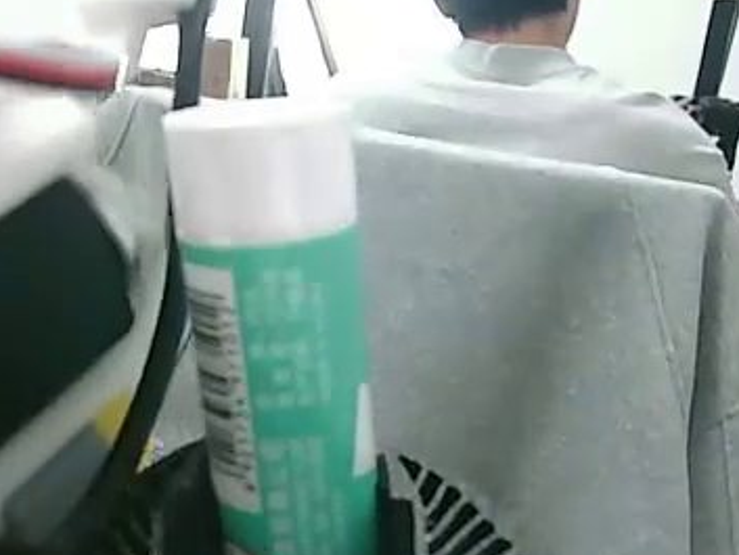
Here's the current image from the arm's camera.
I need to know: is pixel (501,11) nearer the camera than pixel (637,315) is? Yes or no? no
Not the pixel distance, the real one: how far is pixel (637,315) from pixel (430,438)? 159 mm
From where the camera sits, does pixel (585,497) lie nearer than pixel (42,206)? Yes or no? no
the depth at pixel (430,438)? 635 mm
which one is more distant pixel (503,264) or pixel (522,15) pixel (522,15)
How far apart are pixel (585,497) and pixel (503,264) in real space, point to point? 155 mm
